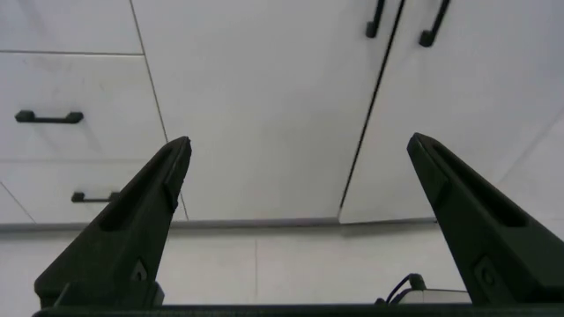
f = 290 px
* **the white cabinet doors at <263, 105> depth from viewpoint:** 20.6 inches
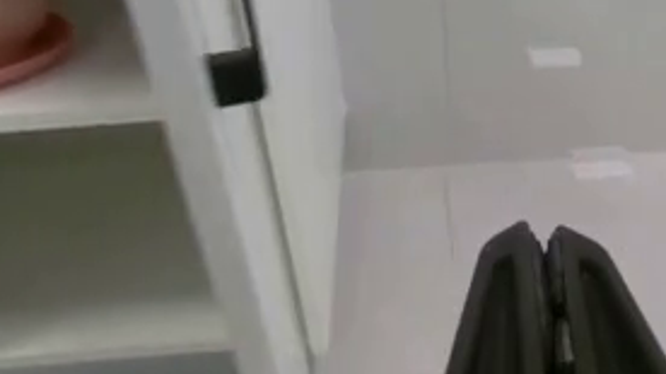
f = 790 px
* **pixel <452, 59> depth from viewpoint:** 52.3 inches
